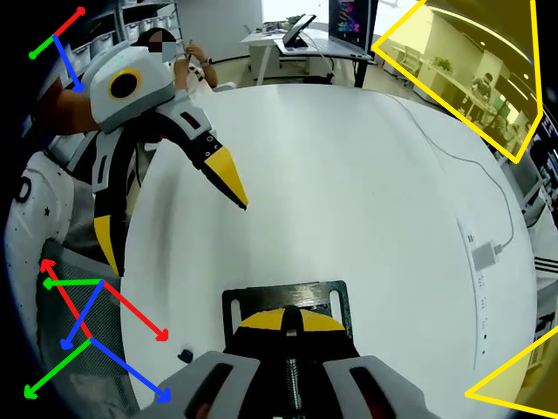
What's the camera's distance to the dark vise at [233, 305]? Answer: 18.2 cm.
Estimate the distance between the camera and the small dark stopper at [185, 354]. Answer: 14.7 cm.
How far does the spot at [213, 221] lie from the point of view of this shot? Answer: 22.8 cm.
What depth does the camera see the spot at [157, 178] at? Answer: 26.6 cm.
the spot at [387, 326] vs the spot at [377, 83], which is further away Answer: The spot at [377, 83].
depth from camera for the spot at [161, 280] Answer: 19.1 cm.
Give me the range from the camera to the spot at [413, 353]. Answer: 14.8 cm.
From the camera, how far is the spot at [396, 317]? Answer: 17.4 cm.
